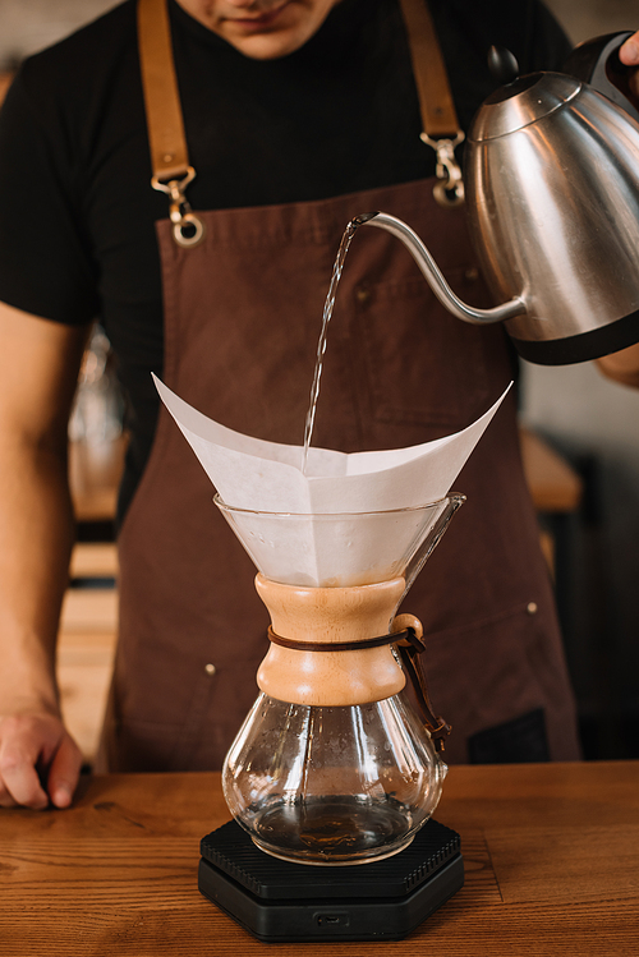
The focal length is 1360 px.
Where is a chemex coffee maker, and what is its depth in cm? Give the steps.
Pixel: (338, 737)
Edge pixels: (326, 937), (349, 515)
Apparent span = √((349 − 326)² + (937 − 515)²) = 423 px
Physical span ≈ 23.6 cm
Depth = focal length × physical span / apparent span = 1360 × 23.6 / 423 = 75.9 cm
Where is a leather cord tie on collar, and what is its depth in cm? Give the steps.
Pixel: (408, 662)
Edge pixels: (269, 627), (451, 728)
Apparent span = √((451 − 269)² + (728 − 627)²) = 208 px
Physical span ≈ 12.3 cm
Depth = focal length × physical span / apparent span = 1360 × 12.3 / 208 = 80.4 cm
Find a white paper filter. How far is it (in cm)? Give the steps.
Pixel: (325, 498)
Edge pixels: (212, 483), (440, 511)
Apparent span = √((440 − 212)² + (511 − 483)²) = 230 px
Physical span ≈ 12.5 cm
Depth = focal length × physical span / apparent span = 1360 × 12.5 / 230 = 73.9 cm
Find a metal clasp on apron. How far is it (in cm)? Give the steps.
Pixel: (182, 210)
Edge pixels: (171, 179), (192, 245)
Apparent span = √((192 − 171)² + (245 − 179)²) = 69 px
Physical span ≈ 5.8 cm
Depth = focal length × physical span / apparent span = 1360 × 5.8 / 69 = 114.3 cm
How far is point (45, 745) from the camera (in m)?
0.952
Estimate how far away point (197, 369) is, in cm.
115.0
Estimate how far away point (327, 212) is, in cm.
113.2
